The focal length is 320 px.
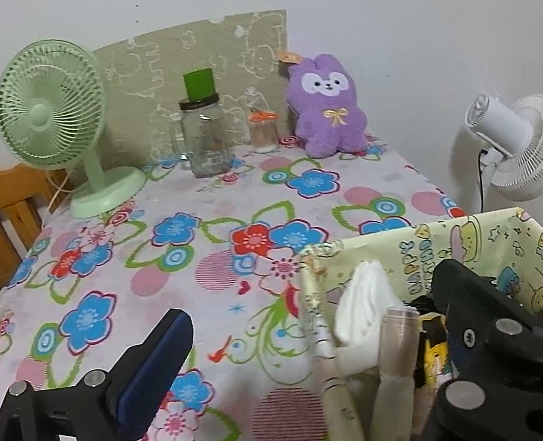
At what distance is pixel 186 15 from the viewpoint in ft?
1.685

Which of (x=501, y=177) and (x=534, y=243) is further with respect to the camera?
(x=501, y=177)

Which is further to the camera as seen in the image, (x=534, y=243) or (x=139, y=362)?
(x=534, y=243)

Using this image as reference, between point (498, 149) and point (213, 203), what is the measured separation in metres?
0.636

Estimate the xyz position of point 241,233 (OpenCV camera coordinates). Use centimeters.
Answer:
(-3.8, 1.6, 40.0)

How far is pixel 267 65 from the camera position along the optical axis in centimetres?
59.4

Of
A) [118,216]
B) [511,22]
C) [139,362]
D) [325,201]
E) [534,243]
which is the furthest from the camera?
[511,22]

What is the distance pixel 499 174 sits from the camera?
61.0 centimetres

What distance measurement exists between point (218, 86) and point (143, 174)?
0.233 meters

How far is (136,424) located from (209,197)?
43.6 cm

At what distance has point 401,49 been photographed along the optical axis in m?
0.596

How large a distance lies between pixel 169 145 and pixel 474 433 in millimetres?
701

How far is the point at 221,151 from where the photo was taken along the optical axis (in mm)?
539

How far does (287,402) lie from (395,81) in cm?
68.2

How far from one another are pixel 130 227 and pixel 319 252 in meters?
0.357

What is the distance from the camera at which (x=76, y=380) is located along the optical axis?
23.9 cm

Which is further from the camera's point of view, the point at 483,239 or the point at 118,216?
the point at 118,216

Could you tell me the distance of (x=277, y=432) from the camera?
0.192 metres

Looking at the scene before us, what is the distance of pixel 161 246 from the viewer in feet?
1.323

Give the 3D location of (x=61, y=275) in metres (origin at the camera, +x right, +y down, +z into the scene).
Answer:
(-0.308, 0.077, 0.380)

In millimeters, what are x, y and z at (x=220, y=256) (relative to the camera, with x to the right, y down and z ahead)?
(-60, 42, 366)

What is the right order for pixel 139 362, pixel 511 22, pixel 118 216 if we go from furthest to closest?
pixel 511 22 > pixel 118 216 > pixel 139 362

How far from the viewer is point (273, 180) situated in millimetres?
509
